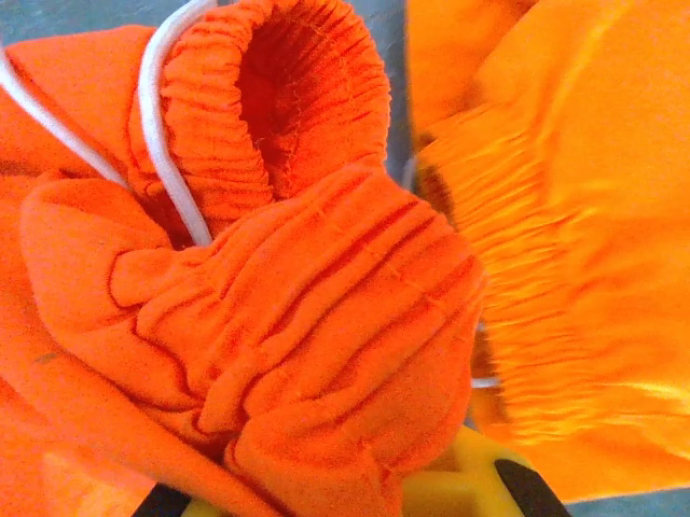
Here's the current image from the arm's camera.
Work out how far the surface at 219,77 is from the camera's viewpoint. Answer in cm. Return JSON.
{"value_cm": 9.1}
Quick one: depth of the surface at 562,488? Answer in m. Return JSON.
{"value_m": 0.210}
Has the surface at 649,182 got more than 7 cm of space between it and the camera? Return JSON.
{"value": true}
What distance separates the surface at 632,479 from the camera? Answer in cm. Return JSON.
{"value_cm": 20.5}
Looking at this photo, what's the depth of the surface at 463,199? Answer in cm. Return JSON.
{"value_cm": 16.4}
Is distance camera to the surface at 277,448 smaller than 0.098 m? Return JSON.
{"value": true}
